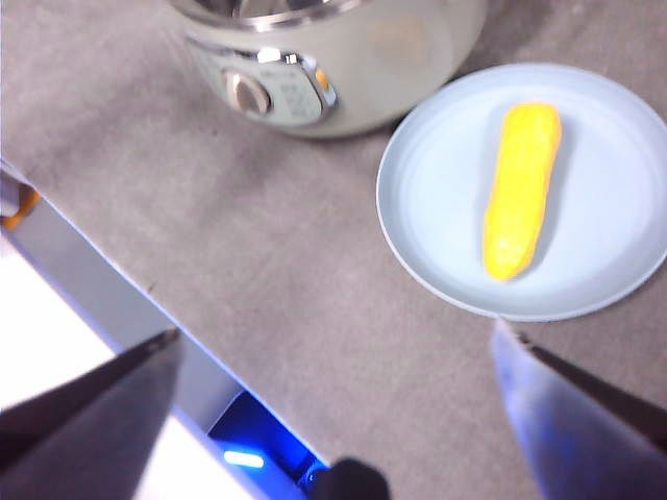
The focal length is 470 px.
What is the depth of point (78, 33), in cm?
56.4
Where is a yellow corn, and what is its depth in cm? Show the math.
Position in the image: (520, 188)
Endpoints: (501, 280), (537, 102)
Apparent size = sqrt((537 - 501)^2 + (280 - 102)^2) = 182 px
Physical size ≈ 12.7 cm
Distance = focal length * physical size / apparent size = 470 * 12.7 / 182 = 32.8 cm
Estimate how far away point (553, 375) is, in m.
0.084
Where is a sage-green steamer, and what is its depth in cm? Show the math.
Position in the image: (417, 63)
Endpoints: (200, 69), (456, 69)
Apparent size = 456 - 200 = 256 px
Physical size ≈ 19.7 cm
Distance = focal length * physical size / apparent size = 470 * 19.7 / 256 = 36.2 cm
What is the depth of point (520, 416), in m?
0.098
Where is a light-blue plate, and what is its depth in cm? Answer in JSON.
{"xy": [438, 199], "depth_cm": 36.0}
